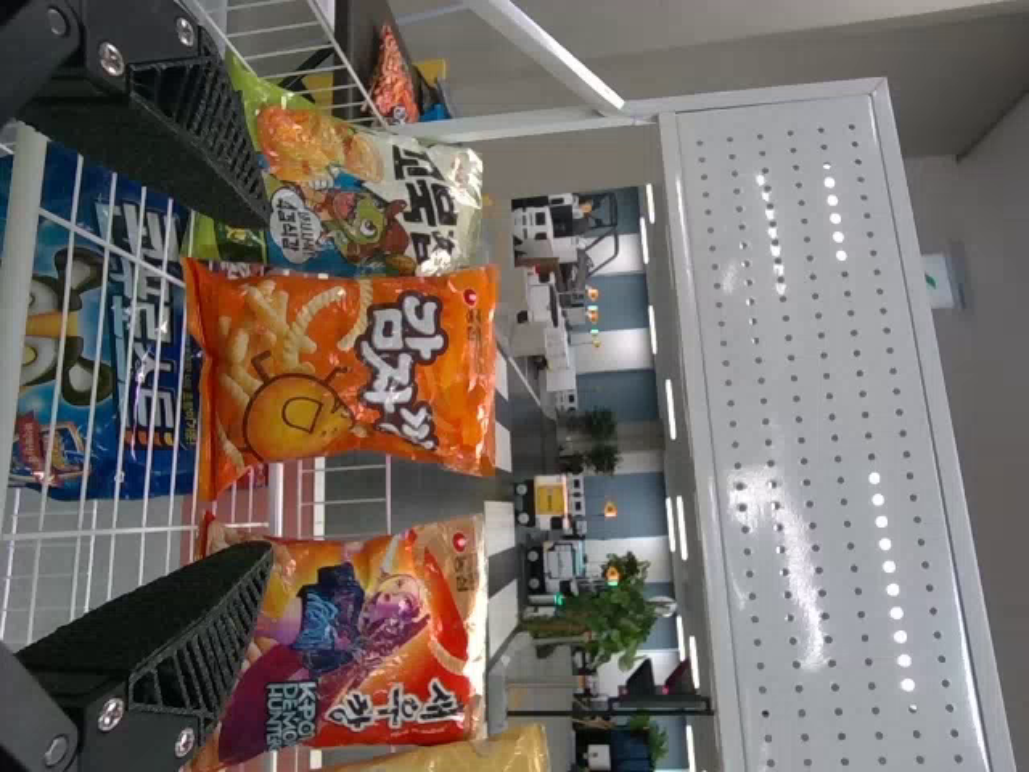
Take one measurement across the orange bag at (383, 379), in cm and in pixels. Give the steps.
Real size ≈ 21.2 cm
Endpoints: (201, 379), (492, 379)
Apparent size = 492 - 201 = 291 px
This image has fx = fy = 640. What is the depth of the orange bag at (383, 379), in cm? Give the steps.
Depth = focal length * real size / apparent size = 640 * 21.2 / 291 = 46.6 cm
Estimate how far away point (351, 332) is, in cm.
45.1
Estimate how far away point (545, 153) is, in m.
2.279
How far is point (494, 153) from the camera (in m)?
2.280
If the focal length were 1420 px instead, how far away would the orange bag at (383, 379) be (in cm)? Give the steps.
Depth = focal length * real size / apparent size = 1420 * 21.2 / 291 = 103.5 cm
